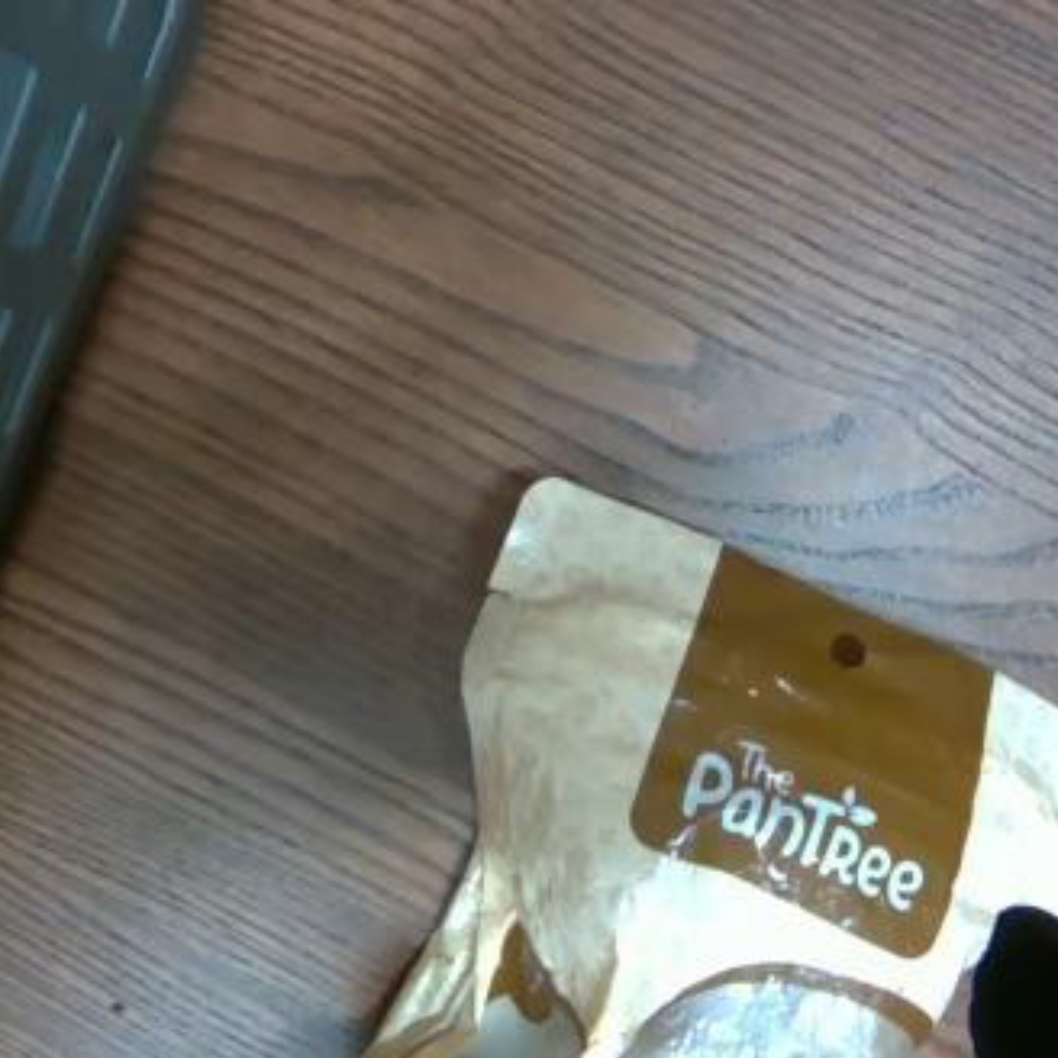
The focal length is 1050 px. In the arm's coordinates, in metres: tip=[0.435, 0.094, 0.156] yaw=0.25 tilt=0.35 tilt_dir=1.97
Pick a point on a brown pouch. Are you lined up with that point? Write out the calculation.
Brown pouch: at (782, 791)
Spot straight below the gripper: (496, 675)
Offset right in the image: about 0.058 m
Offset up in the image: about -0.021 m
Image right, in the arm's axes = (cos(yaw), sin(yaw)) = (cos(0.25), sin(0.25)) = (0.969, 0.247)
Image up, in the arm's axes = (-sin(yaw), cos(yaw)) = (-0.247, 0.969)
Move = offset right * image right + offset up * image up = 0.058 * (0.969, 0.247) + (-0.021) * (-0.247, 0.969) = (0.061, -0.006) m
Target = tip + move = (0.435, 0.094) + (0.061, -0.006) = (0.496, 0.088) m
Length of the move = sqrt(0.061^2 + (-0.006)^2) = 0.061 m
Lined up (within 0.02 m)? 0.061 >= 0.02, so no
